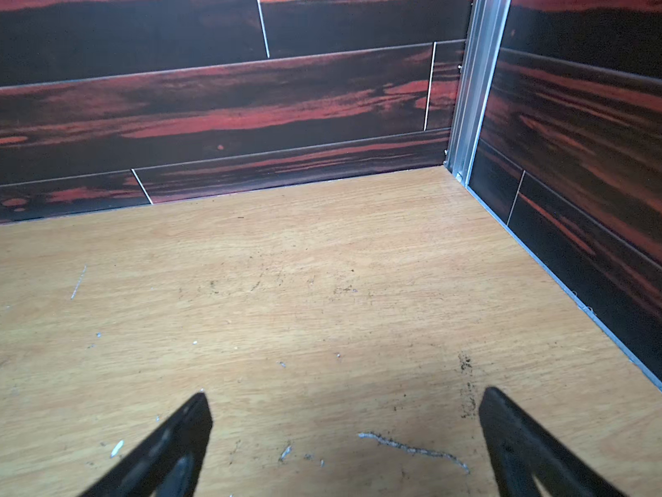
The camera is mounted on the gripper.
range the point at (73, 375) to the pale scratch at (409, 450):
0.257 m
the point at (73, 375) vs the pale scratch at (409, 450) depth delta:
0.058 m
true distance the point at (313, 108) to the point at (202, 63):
0.148 m
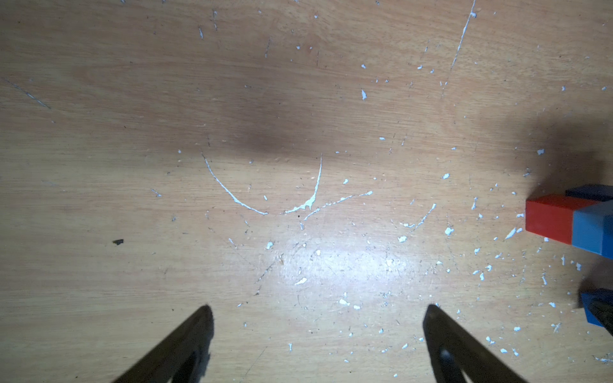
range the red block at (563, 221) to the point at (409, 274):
0.148 m
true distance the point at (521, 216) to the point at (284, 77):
0.276 m
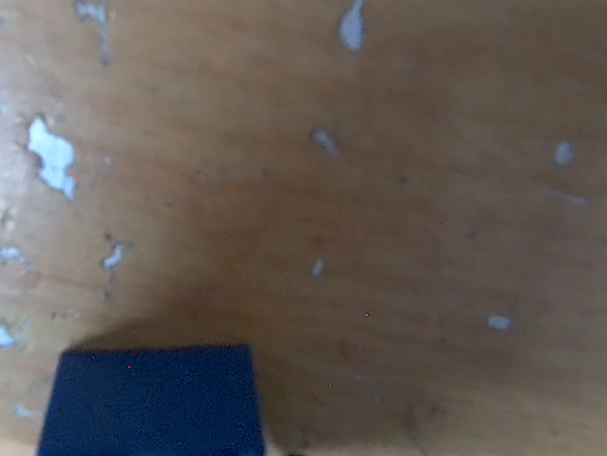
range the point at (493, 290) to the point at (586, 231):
0.015 m
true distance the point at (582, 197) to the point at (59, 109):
0.075 m
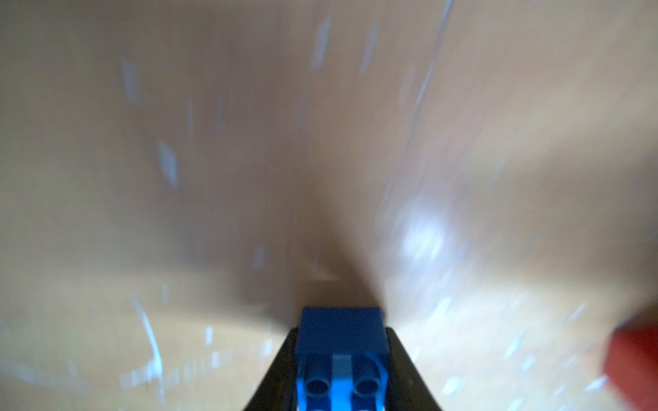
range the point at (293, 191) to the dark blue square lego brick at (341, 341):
0.049 m
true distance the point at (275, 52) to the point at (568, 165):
0.088 m
